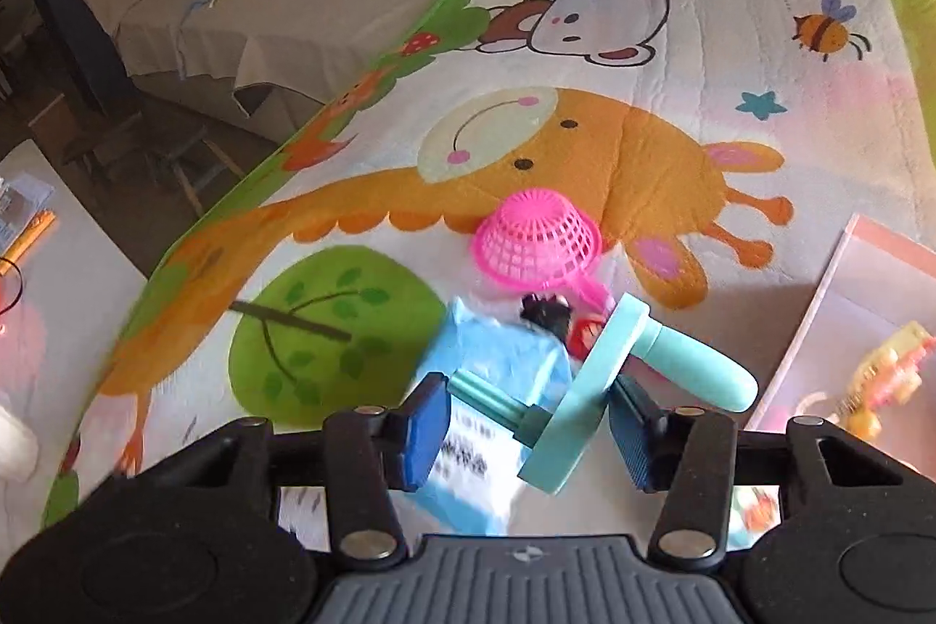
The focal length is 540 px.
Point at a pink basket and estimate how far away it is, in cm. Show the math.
Pixel: (538, 243)
Edges: (479, 227), (598, 256)
Apparent size = √((598 - 479)² + (256 - 227)²) = 122 px
Physical size ≈ 7.8 cm
Depth = focal length × physical size / apparent size = 540 × 7.8 / 122 = 34.5 cm
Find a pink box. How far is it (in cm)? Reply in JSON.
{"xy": [881, 282], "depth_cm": 26.7}
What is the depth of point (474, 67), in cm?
56.8
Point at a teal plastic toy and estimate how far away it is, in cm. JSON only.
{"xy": [558, 437], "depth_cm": 12.5}
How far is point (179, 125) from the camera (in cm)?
118.8
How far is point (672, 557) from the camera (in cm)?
5.4
